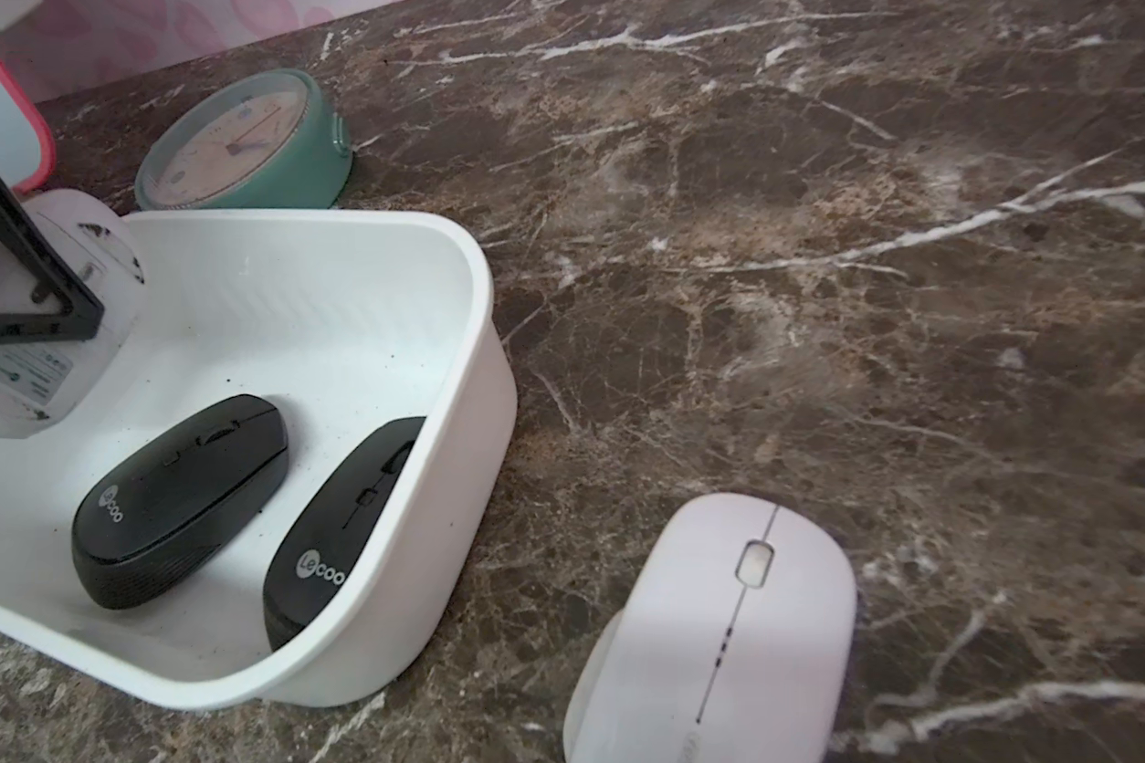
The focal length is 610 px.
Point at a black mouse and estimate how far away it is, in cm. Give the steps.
Pixel: (186, 493)
Edge pixels: (142, 448), (218, 549)
Span in pixels = √((218 − 142)² + (549 − 448)²) = 126 px
Actual span ≈ 5.2 cm
Distance from the camera = focal length × actual span ÷ span in pixels = 610 × 5.2 ÷ 126 = 25.2 cm
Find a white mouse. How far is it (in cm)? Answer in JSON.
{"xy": [698, 725], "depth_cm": 14.9}
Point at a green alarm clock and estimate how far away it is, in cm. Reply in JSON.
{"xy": [259, 151], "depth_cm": 35.4}
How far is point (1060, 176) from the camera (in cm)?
23.4
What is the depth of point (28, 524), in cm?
28.0
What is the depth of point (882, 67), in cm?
29.1
